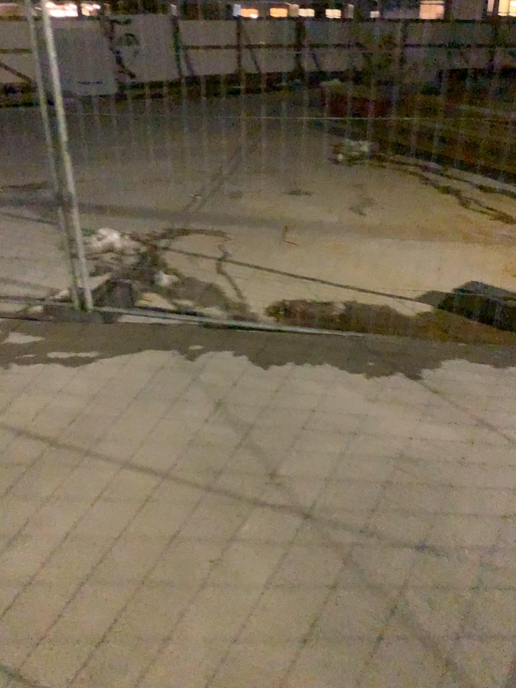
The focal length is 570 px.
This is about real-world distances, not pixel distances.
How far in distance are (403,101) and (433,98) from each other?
0.14m

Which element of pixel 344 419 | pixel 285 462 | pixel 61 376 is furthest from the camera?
pixel 61 376

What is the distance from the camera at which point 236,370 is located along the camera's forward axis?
295 cm

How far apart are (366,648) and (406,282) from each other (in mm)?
3296

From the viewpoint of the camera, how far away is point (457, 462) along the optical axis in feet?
7.27

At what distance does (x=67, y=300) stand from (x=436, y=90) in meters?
2.73

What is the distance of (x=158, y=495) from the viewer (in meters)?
2.12

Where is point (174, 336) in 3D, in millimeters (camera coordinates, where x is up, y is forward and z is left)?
(48, 3407, 495)

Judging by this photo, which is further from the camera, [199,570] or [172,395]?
[172,395]

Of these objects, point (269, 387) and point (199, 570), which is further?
point (269, 387)

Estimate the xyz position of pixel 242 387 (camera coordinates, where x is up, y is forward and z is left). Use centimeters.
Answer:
(-21, 280, 8)

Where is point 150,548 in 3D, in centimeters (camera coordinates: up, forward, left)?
(-67, 188, 35)

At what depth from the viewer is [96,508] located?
2.08 metres

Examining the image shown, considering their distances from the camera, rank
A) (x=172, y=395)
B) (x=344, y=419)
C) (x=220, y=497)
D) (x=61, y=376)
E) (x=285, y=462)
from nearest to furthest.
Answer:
(x=220, y=497), (x=285, y=462), (x=344, y=419), (x=172, y=395), (x=61, y=376)

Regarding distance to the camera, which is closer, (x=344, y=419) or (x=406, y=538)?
(x=406, y=538)

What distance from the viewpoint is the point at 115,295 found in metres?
4.05

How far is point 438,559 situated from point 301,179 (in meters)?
2.05

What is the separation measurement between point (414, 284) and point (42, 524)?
326 cm

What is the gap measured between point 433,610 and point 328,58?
7.81 feet

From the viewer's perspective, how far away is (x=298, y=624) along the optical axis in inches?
62.9

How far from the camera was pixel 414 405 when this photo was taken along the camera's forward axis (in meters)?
2.58

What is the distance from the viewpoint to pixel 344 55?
2686 mm

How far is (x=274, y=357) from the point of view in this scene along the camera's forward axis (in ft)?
10.1
